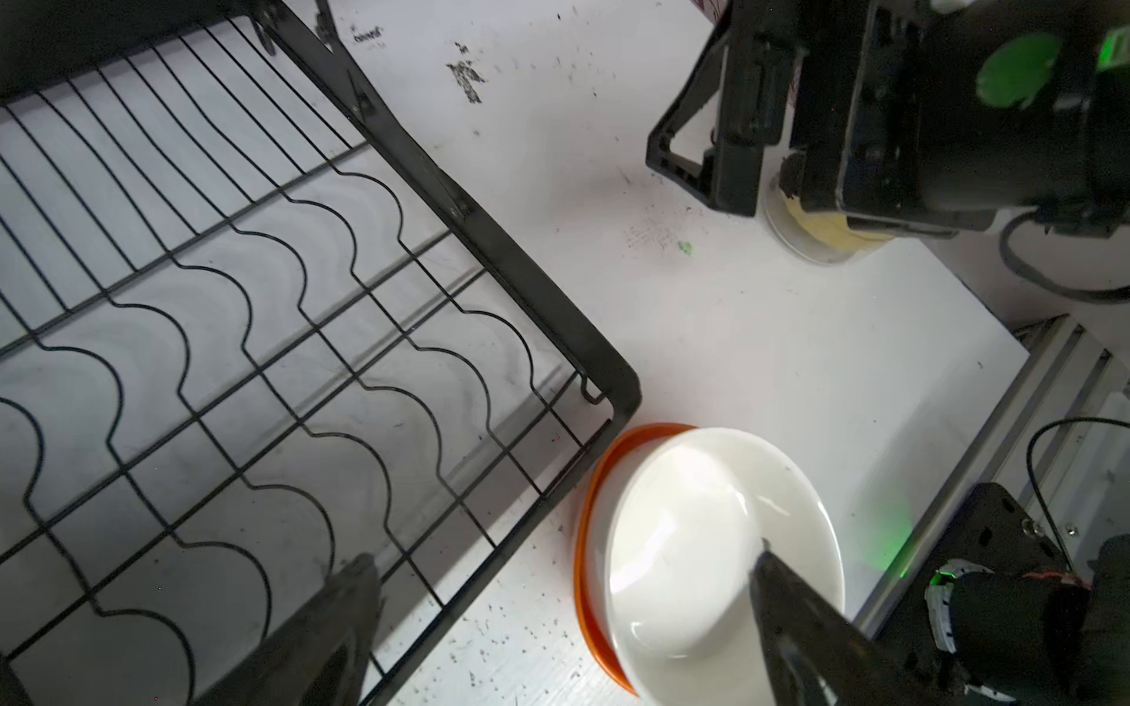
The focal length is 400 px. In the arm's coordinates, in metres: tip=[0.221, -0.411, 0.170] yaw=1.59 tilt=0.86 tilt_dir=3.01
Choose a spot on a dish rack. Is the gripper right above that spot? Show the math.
Dish rack: at (303, 378)
Going straight down, the gripper lands at: (512, 537)
Error right in the image ≈ -0.121 m
Error up in the image ≈ 0.079 m
Image right, in the arm's axes = (cos(yaw), sin(yaw)) = (cos(1.59), sin(1.59)) = (-0.019, 1.000)
Image up, in the arm's axes = (-sin(yaw), cos(yaw)) = (-1.000, -0.019)
Move = error right * image right + error up * image up = -0.121 * (-0.019, 1.000) + 0.079 * (-1.000, -0.019) = (-0.077, -0.123) m
New position = tip + move = (0.221, -0.411) + (-0.077, -0.123) = (0.144, -0.534) m
Length of the move = sqrt((-0.077)^2 + (-0.123)^2) = 0.145 m
Lined up (within 0.02 m)? 0.145 >= 0.02, so no
